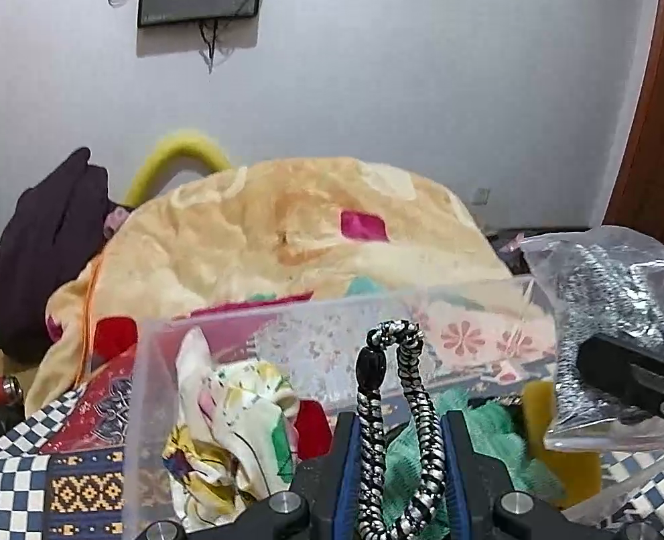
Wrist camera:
Point to a yellow blanket.
(295,229)
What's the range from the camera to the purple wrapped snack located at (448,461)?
I can't find the purple wrapped snack in this picture.
Where along the depth axis is the spot at (449,428), counting from the camera?
The camera is 10.1 centimetres from the spot at (449,428).
Locate a floral cloth with one point.
(228,424)
